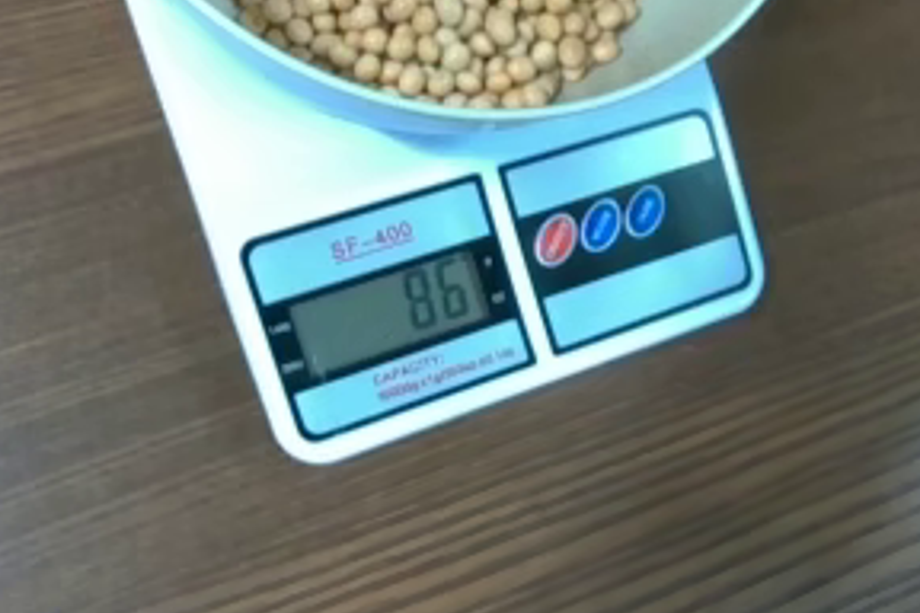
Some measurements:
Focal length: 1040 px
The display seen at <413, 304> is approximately 2 cm in width.
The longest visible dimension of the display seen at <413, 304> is 5 cm.
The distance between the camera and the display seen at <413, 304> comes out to 28 cm.
